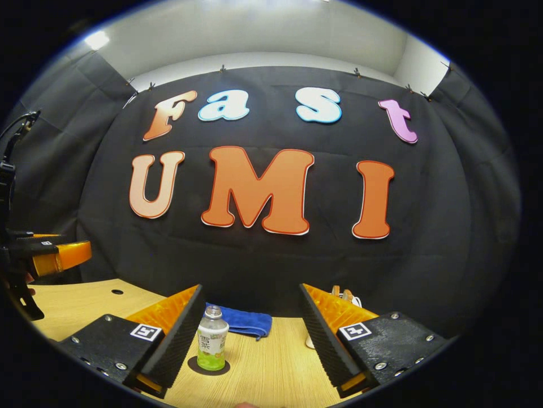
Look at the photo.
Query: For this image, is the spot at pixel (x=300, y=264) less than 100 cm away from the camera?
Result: Yes
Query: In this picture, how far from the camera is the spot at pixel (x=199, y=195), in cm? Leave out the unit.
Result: 54.0
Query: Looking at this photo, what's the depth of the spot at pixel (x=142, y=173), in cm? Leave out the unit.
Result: 55.8
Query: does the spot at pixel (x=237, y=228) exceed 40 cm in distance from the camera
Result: Yes
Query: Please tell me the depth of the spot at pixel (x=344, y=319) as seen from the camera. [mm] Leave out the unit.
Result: 82
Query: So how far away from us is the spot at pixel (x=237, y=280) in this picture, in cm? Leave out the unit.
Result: 49.9
